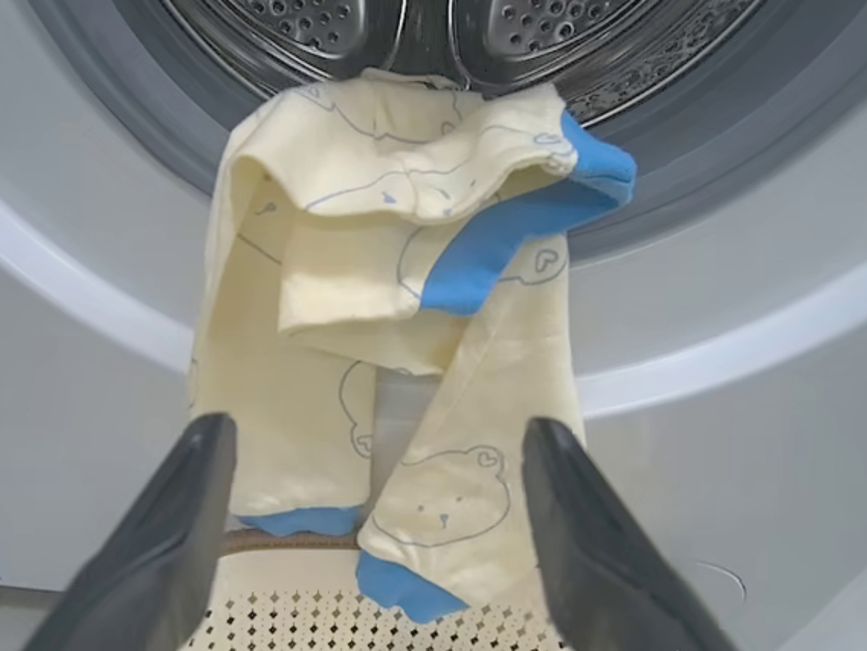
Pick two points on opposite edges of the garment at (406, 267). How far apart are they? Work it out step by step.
Physical span ≈ 22.9 cm
Edges: (346, 534), (447, 85)
Apparent span = √((447 − 346)² + (534 − 85)²) = 460 px
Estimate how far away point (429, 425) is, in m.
0.341
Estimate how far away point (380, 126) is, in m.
0.312
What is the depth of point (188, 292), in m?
0.340
